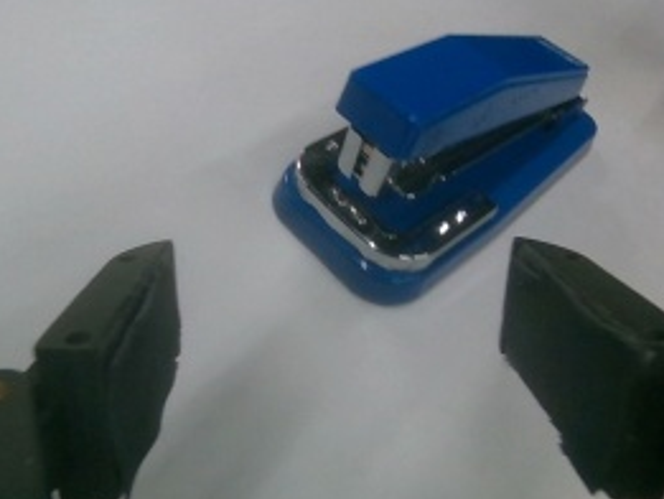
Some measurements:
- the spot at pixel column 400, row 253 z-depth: 15.6 centimeters.
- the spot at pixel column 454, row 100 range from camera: 13.8 centimeters.
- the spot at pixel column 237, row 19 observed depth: 23.4 centimeters.
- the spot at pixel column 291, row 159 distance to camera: 19.0 centimeters.
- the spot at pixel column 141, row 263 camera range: 8.7 centimeters.
